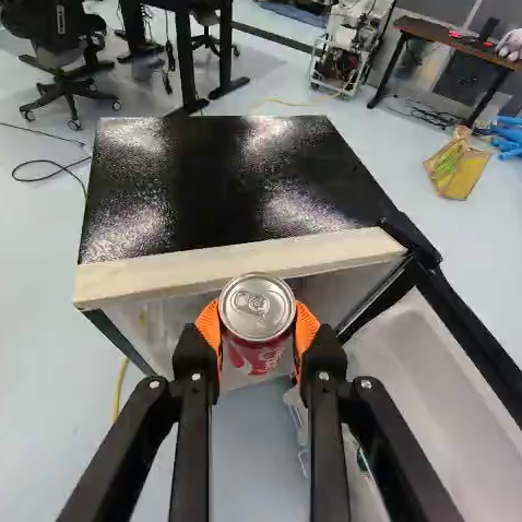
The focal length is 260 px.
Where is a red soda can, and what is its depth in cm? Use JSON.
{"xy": [256, 303], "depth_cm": 18.6}
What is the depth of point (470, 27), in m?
2.287
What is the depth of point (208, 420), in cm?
10.9
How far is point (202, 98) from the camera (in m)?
2.139
